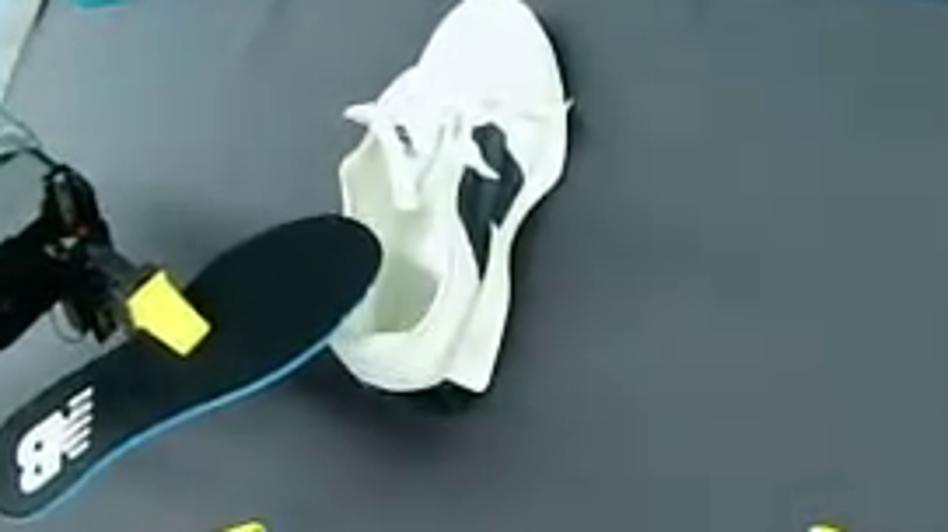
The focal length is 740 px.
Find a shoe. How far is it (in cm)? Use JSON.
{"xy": [460, 155], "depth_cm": 44.0}
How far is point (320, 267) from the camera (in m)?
0.39
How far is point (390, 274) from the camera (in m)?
0.46
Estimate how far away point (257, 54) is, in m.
0.63
